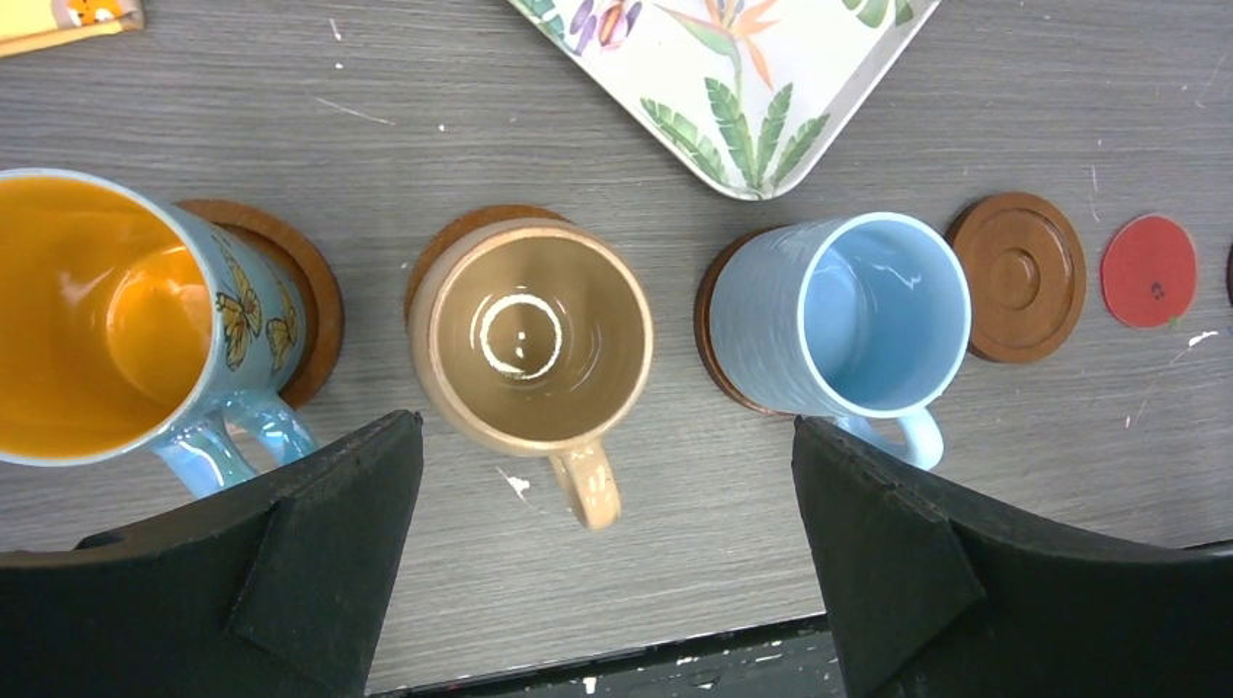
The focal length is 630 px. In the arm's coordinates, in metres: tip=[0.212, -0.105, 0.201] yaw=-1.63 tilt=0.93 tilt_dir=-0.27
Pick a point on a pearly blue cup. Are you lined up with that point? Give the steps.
Pearly blue cup: at (841, 301)
Where the gripper would land if lowered vertically: (531, 401)
Offset right in the image ~ 0.182 m
Offset up in the image ~ 0.053 m
Image right, in the arm's axes = (cos(yaw), sin(yaw)) = (cos(-1.63), sin(-1.63)) = (-0.059, -0.998)
Image up, in the arm's axes = (-sin(yaw), cos(yaw)) = (0.998, -0.059)
Move = offset right * image right + offset up * image up = 0.182 * (-0.059, -0.998) + 0.053 * (0.998, -0.059) = (0.042, -0.185) m
Target = tip + move = (0.212, -0.105) + (0.042, -0.185) = (0.254, -0.290) m
Length of the move = sqrt(0.042**2 + (-0.185)**2) = 0.190 m
Lined up (within 0.02 m)? 0.190 >= 0.02, so no
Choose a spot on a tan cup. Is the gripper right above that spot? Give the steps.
Tan cup: at (528, 313)
Where the gripper would land if lowered vertically: (531, 401)
Offset right in the image ~ 0.003 m
Offset up in the image ~ 0.042 m
Image right, in the arm's axes = (cos(yaw), sin(yaw)) = (cos(-1.63), sin(-1.63)) = (-0.059, -0.998)
Image up, in the arm's axes = (-sin(yaw), cos(yaw)) = (0.998, -0.059)
Move = offset right * image right + offset up * image up = 0.003 * (-0.059, -0.998) + 0.042 * (0.998, -0.059) = (0.042, -0.005) m
Target = tip + move = (0.212, -0.105) + (0.042, -0.005) = (0.254, -0.110) m
Length of the move = sqrt(0.042**2 + (-0.005)**2) = 0.042 m
Lined up (within 0.02 m)? 0.042 >= 0.02, so no
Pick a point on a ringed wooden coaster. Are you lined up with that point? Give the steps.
Ringed wooden coaster: at (246, 221)
Where the gripper would land if lowered vertically: (531, 401)
Offset right in the image ~ -0.127 m
Offset up in the image ~ 0.083 m
Image right, in the arm's axes = (cos(yaw), sin(yaw)) = (cos(-1.63), sin(-1.63)) = (-0.059, -0.998)
Image up, in the arm's axes = (-sin(yaw), cos(yaw)) = (0.998, -0.059)
Move = offset right * image right + offset up * image up = -0.127 * (-0.059, -0.998) + 0.083 * (0.998, -0.059) = (0.090, 0.122) m
Target = tip + move = (0.212, -0.105) + (0.090, 0.122) = (0.302, 0.017) m
Length of the move = sqrt(0.090**2 + 0.122**2) = 0.152 m
Lined up (within 0.02 m)? 0.152 >= 0.02, so no
